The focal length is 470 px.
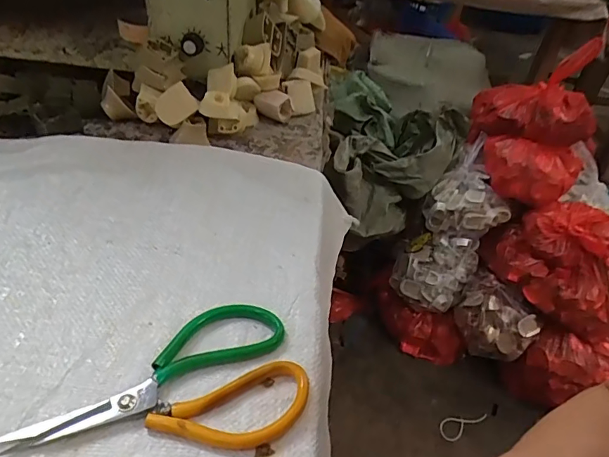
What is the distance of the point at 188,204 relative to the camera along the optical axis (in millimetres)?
481

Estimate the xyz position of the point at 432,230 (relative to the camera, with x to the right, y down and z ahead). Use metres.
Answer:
(0.329, 0.005, 1.210)

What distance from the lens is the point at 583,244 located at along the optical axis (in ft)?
3.50

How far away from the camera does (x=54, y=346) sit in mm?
350

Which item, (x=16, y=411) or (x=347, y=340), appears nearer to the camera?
(x=16, y=411)

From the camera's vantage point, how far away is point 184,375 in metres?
0.34

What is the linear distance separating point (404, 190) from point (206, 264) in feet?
2.70

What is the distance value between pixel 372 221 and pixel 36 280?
0.83 m

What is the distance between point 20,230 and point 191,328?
20.7 centimetres

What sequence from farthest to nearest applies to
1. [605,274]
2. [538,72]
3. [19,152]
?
[538,72], [605,274], [19,152]

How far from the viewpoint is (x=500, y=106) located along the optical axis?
3.886 feet

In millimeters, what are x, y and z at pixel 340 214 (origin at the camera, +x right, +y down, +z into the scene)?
(44, -17, 573)

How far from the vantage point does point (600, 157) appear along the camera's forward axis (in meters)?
1.93

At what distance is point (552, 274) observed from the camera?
107.8cm

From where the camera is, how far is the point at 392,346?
124.8 centimetres

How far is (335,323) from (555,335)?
536 mm

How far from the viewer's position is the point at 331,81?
112.4 centimetres

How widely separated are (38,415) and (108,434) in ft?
0.16

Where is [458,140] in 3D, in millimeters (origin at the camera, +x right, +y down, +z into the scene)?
(399, -227, 1224)

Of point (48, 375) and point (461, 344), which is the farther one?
point (461, 344)

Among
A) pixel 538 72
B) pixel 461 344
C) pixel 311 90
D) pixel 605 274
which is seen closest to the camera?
pixel 311 90

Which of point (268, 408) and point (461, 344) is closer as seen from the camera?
point (268, 408)

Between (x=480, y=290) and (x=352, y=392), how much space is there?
1.330 feet
